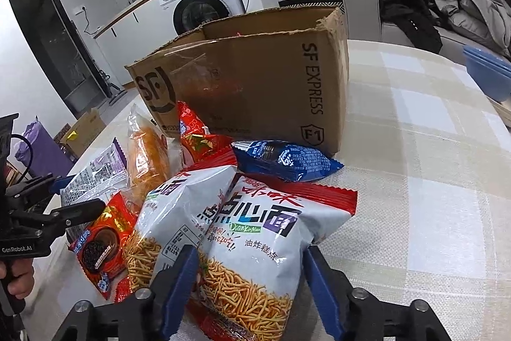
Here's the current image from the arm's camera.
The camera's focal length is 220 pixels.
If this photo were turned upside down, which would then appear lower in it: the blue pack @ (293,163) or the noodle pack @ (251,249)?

the blue pack

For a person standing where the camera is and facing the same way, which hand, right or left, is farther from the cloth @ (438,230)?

left

